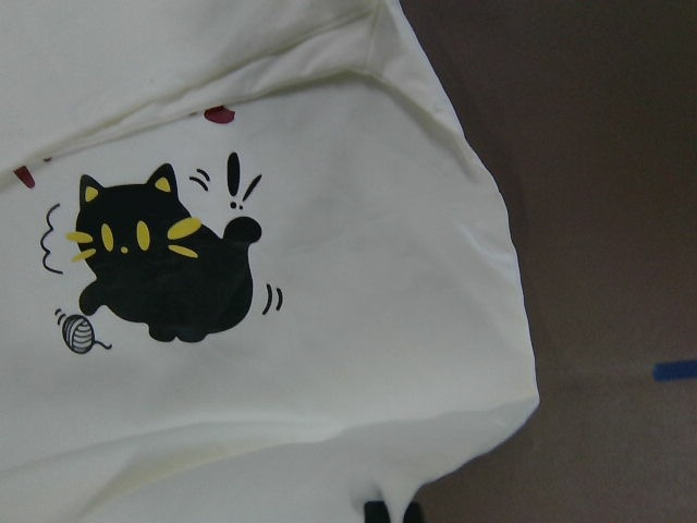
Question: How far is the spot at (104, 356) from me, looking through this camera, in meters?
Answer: 0.360 m

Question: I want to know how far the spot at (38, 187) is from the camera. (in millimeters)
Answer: 362 mm

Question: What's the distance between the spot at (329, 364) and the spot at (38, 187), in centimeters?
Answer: 24.6 cm

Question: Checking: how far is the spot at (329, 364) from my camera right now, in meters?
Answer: 0.314 m

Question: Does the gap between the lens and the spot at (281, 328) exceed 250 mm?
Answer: yes

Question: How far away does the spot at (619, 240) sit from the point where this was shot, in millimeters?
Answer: 273 mm

